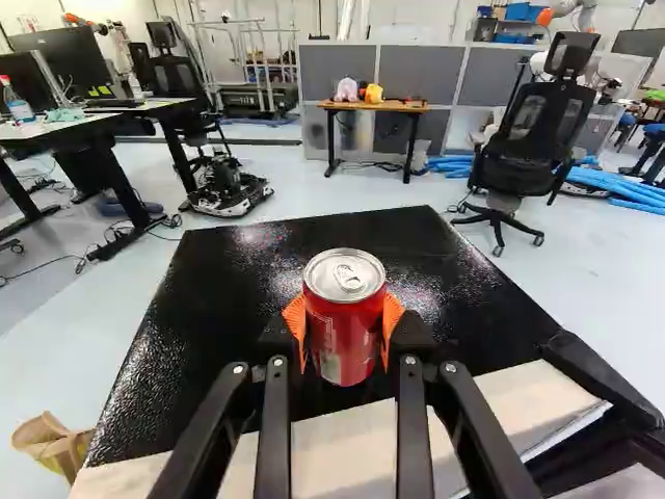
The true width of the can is 4.9 centimetres.
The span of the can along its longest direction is 11.0 centimetres.
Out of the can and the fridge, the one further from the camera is the fridge.
